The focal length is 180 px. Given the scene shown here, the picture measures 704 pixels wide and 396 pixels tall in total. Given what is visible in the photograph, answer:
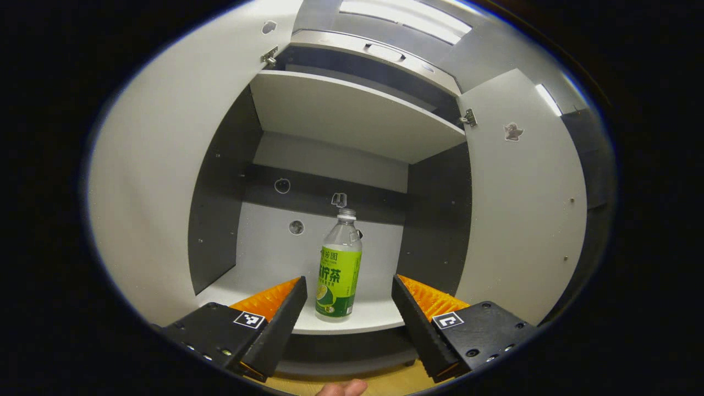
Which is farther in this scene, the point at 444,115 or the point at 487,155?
the point at 444,115

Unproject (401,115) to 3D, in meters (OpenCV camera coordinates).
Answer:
(0.088, -0.188, 0.301)

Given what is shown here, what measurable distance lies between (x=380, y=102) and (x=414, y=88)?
0.602 feet

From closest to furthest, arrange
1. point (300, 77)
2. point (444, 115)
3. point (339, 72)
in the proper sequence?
1. point (300, 77)
2. point (339, 72)
3. point (444, 115)

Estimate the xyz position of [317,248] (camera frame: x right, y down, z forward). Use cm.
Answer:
(-10.1, 13.9, 44.3)

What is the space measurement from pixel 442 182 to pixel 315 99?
1.150ft

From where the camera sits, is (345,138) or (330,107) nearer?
(330,107)

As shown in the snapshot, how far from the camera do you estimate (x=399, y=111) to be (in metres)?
0.29

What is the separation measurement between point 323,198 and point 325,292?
28.6cm

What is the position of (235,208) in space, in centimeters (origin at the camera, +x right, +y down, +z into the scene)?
(-26.9, 1.7, 33.1)

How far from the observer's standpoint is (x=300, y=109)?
306 mm

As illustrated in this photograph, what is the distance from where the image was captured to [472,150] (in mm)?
304

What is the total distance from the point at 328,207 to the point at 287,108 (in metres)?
0.29

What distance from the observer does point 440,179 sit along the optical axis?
408 millimetres

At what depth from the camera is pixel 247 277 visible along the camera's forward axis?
0.33m

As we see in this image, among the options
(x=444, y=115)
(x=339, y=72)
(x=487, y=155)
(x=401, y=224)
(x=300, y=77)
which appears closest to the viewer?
(x=300, y=77)

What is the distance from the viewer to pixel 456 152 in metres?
0.36

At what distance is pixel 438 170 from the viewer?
418 millimetres

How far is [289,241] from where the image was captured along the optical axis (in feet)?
1.37

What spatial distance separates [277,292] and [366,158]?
458 mm

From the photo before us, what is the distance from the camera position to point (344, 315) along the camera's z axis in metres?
0.22

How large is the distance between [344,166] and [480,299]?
484 millimetres

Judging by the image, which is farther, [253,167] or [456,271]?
[253,167]
